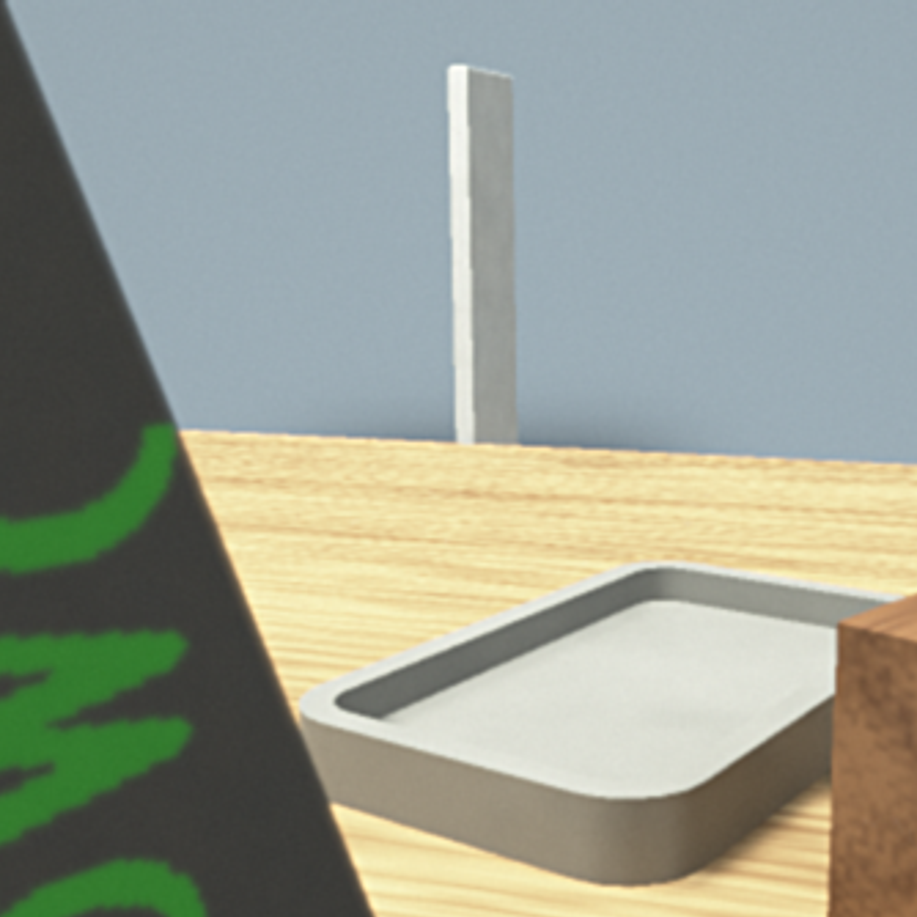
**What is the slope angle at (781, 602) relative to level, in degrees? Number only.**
89

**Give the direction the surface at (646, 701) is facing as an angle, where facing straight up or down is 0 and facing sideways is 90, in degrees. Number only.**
0

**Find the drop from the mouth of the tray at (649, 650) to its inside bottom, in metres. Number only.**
0.011

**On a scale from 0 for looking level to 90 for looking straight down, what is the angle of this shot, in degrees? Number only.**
10

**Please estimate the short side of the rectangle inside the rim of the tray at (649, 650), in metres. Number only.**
0.091

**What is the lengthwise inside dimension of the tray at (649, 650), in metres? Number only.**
0.157

